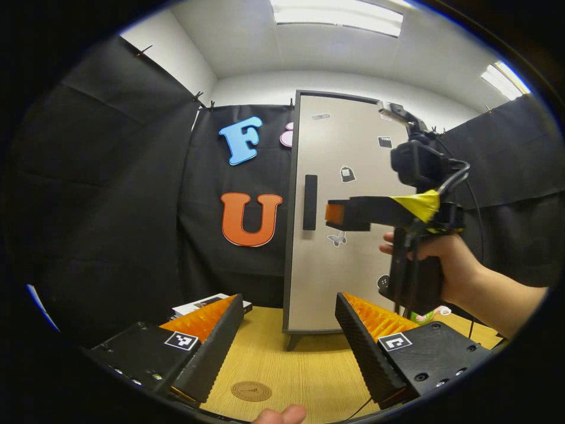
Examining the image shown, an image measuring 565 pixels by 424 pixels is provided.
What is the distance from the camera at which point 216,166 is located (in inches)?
38.51

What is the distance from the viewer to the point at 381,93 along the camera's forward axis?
1.22m

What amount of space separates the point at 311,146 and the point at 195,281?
905 millimetres

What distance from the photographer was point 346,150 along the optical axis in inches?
18.22

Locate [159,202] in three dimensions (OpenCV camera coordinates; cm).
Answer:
(-60.9, -5.4, 78.9)

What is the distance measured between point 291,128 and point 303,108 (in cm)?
62.4

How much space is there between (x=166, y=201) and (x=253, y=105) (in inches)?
37.06

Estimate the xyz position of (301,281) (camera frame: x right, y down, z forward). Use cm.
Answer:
(4.4, 19.4, 43.5)

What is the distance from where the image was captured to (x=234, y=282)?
2.767 ft

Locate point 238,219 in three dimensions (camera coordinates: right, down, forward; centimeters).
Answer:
(-21.5, 4.1, 90.0)

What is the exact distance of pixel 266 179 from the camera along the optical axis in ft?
3.17

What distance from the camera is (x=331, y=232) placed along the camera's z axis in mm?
441

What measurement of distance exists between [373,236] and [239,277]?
2.186 feet

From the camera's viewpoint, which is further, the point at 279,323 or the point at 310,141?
the point at 279,323

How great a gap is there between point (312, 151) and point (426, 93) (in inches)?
75.65

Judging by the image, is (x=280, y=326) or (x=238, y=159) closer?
(x=280, y=326)

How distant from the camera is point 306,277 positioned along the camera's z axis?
435mm

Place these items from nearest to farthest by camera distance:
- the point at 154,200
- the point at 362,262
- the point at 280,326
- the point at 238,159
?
the point at 362,262 → the point at 280,326 → the point at 154,200 → the point at 238,159

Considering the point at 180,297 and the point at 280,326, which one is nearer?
the point at 280,326

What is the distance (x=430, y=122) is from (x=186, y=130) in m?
1.87

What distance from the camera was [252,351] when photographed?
0.43 meters

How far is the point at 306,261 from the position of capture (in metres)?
0.44

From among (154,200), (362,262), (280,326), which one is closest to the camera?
(362,262)
